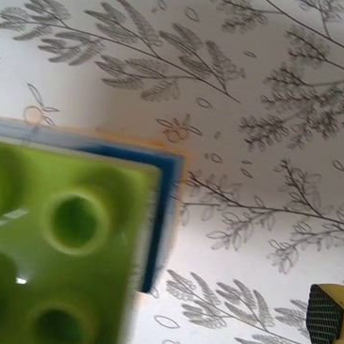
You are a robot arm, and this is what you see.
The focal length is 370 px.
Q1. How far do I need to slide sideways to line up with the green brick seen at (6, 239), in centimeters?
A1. left by 2.9

